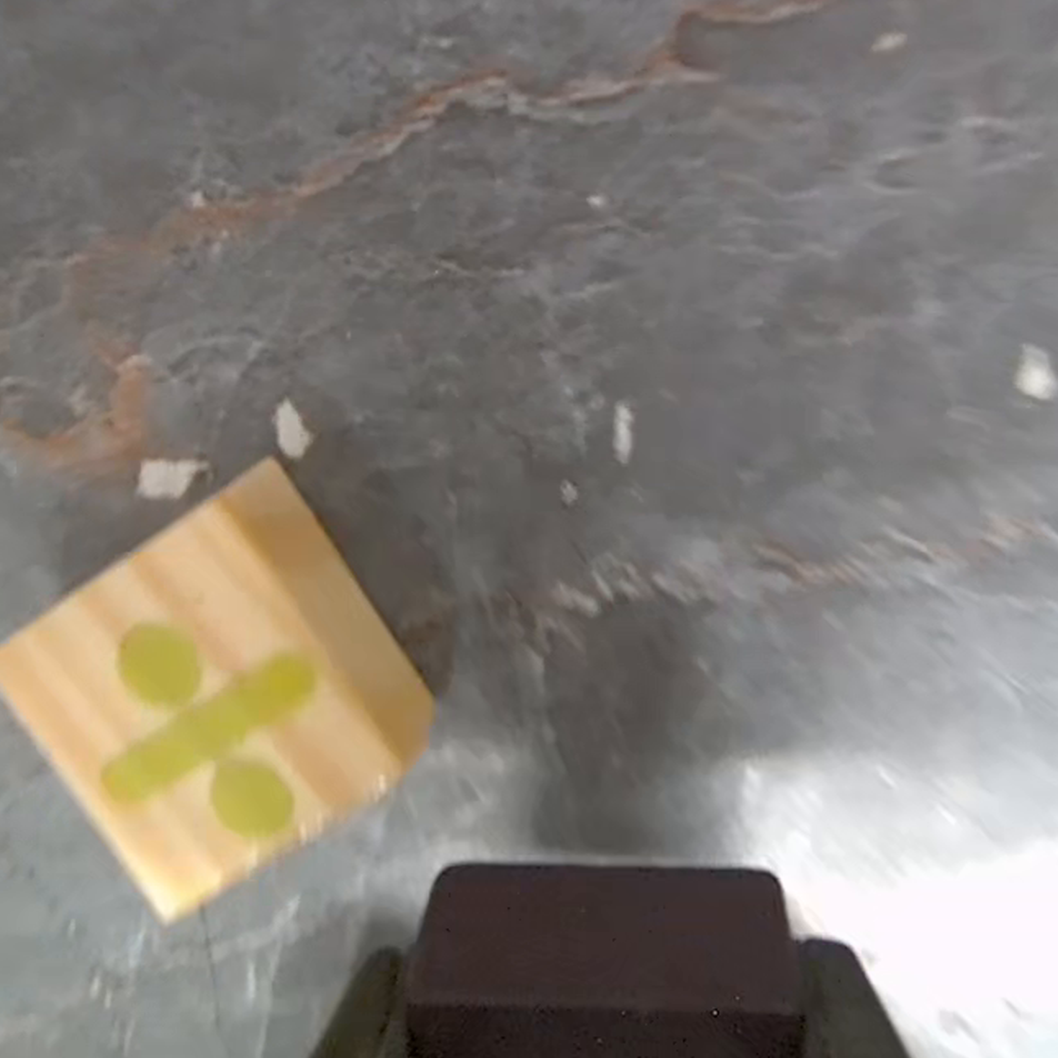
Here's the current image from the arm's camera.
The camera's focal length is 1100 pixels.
the tan division-sign block at pixel (213,685) width across (cm)	3
the tan division-sign block at pixel (213,685) depth value (cm)	10
